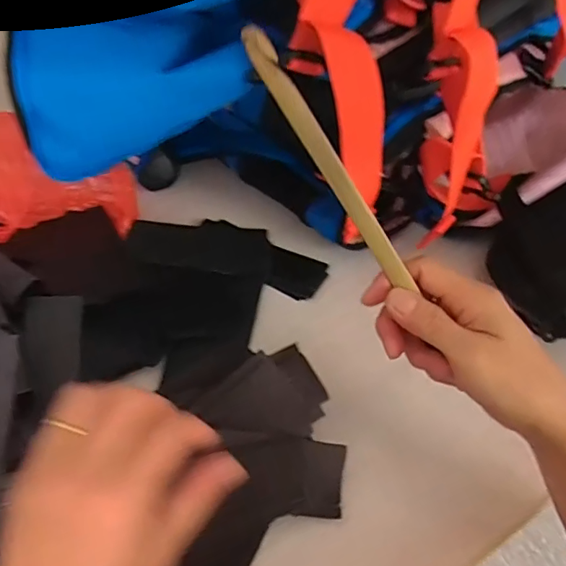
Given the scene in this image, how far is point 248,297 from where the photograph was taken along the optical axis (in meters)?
0.519

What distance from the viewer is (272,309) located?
20.25 inches

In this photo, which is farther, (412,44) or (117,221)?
(117,221)

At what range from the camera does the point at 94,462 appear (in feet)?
0.775

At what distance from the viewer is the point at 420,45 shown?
1.492 feet

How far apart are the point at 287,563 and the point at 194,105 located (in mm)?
382

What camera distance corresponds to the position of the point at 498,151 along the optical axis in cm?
63.1

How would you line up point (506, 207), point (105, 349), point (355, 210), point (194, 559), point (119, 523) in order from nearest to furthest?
point (119, 523)
point (355, 210)
point (194, 559)
point (105, 349)
point (506, 207)

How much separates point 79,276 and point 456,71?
0.402 metres

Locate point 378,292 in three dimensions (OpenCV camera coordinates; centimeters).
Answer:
(6.1, 0.6, 32.5)

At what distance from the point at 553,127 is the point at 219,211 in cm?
43.3

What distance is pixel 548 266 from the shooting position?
490 millimetres

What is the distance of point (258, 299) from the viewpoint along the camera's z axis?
1.712ft

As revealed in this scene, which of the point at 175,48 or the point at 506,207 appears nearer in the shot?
the point at 175,48

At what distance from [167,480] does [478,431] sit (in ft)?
0.951

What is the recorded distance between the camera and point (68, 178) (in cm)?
47.1

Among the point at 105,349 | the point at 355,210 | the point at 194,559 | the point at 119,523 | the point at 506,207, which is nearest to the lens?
the point at 119,523

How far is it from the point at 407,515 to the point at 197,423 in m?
0.209

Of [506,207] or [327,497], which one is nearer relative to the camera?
[327,497]

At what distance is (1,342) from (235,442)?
18.5 centimetres

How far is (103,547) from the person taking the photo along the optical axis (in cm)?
22.1

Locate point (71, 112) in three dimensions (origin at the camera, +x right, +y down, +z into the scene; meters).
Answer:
(-0.183, -0.147, 0.443)

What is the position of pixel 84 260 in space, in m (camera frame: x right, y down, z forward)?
(-0.202, -0.023, 0.520)
